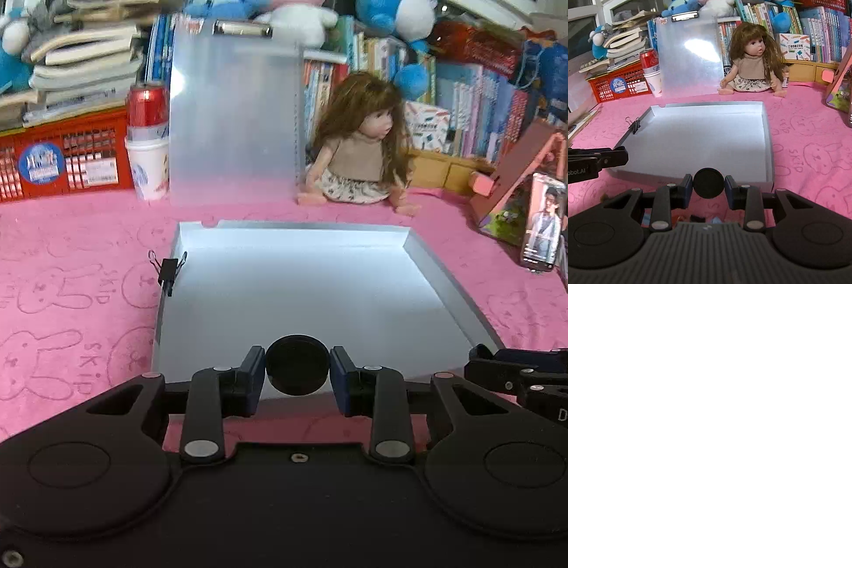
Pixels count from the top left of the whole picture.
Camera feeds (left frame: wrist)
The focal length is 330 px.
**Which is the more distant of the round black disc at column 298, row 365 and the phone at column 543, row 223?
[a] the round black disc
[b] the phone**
[b]

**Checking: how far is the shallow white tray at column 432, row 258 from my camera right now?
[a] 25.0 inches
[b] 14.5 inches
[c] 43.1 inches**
[b]

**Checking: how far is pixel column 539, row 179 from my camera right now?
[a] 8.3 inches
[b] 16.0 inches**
[b]

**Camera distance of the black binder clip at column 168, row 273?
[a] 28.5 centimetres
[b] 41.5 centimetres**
[a]

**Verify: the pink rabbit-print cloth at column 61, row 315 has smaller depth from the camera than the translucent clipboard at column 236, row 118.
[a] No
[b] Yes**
[b]

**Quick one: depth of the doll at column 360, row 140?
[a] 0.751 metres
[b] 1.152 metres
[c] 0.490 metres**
[c]

